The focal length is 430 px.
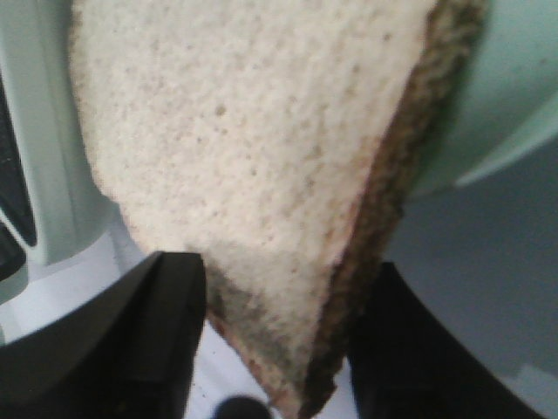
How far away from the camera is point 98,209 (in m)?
0.203

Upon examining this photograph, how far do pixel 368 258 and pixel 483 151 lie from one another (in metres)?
0.037

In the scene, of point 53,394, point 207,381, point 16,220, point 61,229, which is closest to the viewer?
point 53,394

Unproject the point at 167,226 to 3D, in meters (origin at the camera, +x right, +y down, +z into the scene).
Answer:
(-0.037, 0.012, 0.141)

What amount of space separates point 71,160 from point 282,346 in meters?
0.126

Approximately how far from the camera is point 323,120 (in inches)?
3.52

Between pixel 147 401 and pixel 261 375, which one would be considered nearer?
pixel 147 401

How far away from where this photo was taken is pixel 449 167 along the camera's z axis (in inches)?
4.00

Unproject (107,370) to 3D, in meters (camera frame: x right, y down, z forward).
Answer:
(-0.031, 0.032, 0.077)

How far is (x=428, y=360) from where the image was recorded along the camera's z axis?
0.255 feet

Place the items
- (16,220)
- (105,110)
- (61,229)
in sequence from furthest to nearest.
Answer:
1. (16,220)
2. (61,229)
3. (105,110)

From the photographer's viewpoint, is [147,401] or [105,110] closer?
[147,401]

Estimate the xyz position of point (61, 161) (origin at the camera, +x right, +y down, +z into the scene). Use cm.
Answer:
(-9.0, -1.2, 17.8)

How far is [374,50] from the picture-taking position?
0.081m

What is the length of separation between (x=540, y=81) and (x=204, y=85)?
0.077 meters

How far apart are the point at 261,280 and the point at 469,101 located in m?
0.064

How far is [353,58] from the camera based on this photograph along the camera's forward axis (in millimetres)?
83

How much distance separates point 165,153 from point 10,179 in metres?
0.104

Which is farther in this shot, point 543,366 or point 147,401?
point 543,366

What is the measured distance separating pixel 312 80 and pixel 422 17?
0.024m

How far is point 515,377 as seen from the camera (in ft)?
0.358

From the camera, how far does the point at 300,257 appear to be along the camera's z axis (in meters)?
0.098

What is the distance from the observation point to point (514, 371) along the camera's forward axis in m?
0.109
